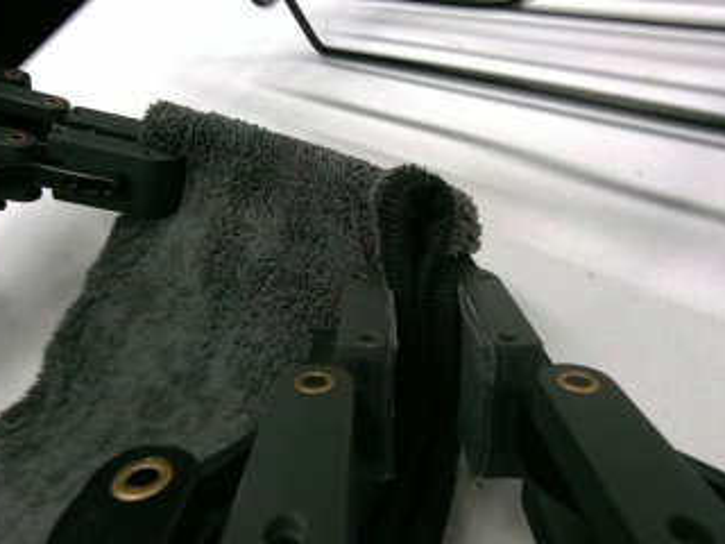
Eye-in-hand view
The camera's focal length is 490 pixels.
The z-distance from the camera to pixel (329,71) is 9 in.
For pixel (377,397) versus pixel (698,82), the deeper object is pixel (698,82).
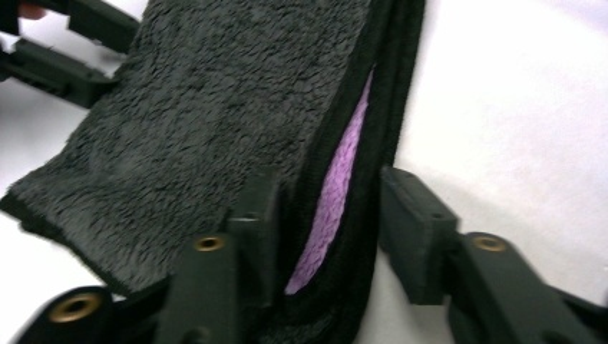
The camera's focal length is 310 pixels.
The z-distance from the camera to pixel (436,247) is 3 in.
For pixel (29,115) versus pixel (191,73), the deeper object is pixel (29,115).
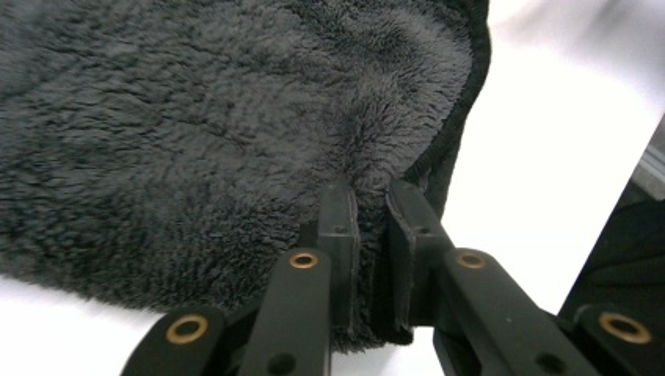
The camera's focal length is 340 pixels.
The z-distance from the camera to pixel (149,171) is 4 in.
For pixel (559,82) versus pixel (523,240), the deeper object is pixel (559,82).
